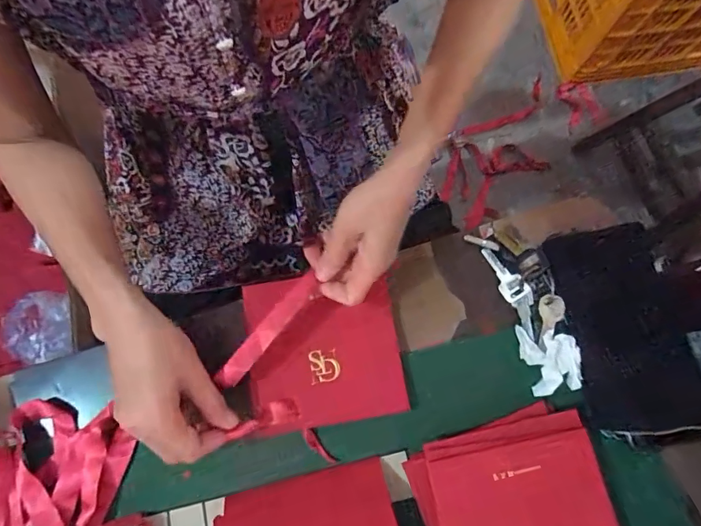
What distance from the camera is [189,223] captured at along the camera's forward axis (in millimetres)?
536

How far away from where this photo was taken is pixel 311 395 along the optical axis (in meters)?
0.394

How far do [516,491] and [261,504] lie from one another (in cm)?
21.3

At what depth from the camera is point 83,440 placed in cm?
38.2

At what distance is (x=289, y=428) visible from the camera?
1.255 ft

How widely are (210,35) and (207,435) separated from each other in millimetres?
304

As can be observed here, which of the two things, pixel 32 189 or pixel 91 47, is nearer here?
pixel 91 47

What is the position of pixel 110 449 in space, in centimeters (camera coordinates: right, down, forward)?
(-20.9, 16.2, 37.6)

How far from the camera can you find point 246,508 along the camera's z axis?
369 millimetres

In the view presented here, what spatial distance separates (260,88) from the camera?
14.79 inches

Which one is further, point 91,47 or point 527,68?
point 527,68

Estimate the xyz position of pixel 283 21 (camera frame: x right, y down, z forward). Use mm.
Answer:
(-48, -173, 309)

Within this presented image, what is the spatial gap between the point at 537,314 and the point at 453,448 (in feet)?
0.499

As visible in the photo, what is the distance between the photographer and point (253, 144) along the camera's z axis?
47.4 centimetres

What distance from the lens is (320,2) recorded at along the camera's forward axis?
1.021 ft

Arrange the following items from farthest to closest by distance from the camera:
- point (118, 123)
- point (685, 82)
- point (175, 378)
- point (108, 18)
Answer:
1. point (685, 82)
2. point (118, 123)
3. point (175, 378)
4. point (108, 18)

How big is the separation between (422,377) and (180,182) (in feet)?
1.148

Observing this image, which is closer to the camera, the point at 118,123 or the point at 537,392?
the point at 537,392

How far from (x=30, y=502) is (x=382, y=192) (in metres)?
0.391

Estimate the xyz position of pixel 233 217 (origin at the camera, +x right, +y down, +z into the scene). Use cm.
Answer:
(-14.5, -5.7, 53.7)

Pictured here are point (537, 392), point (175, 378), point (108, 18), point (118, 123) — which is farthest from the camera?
point (118, 123)

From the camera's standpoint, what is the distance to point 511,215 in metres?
1.003

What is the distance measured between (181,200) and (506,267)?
37.4cm
